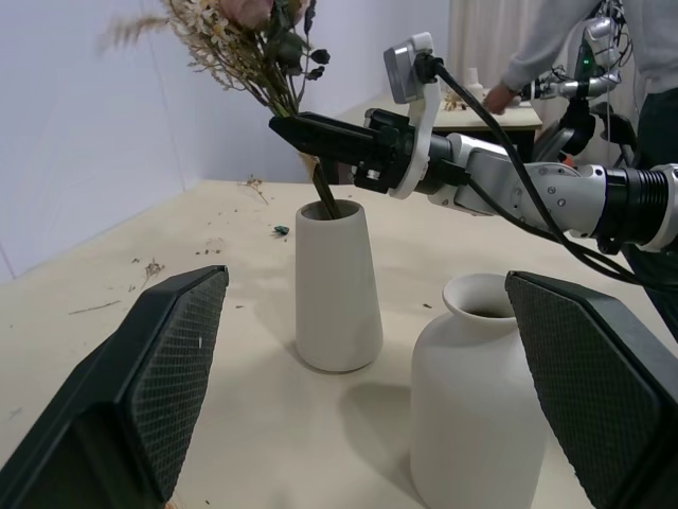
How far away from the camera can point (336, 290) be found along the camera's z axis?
1.038 ft

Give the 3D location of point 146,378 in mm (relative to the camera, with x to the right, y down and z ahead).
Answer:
(-29, 18, 62)

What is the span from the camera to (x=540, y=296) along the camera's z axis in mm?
89

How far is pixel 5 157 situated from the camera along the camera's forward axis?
514 mm

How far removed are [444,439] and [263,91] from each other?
246 mm

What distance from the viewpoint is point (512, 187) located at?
30.2 centimetres

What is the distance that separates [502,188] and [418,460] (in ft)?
0.639

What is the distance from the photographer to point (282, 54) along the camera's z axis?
27.4 cm

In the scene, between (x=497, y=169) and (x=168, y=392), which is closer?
(x=168, y=392)

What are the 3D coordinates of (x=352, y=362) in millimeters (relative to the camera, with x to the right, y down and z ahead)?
(11, 88, 348)

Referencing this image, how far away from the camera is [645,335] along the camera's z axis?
0.067 meters

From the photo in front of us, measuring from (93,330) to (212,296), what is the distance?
420 mm

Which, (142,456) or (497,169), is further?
(497,169)

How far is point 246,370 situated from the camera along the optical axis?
369mm

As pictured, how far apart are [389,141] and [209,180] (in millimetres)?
619

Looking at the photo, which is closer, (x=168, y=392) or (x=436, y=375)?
(x=168, y=392)

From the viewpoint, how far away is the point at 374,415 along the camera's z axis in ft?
1.027
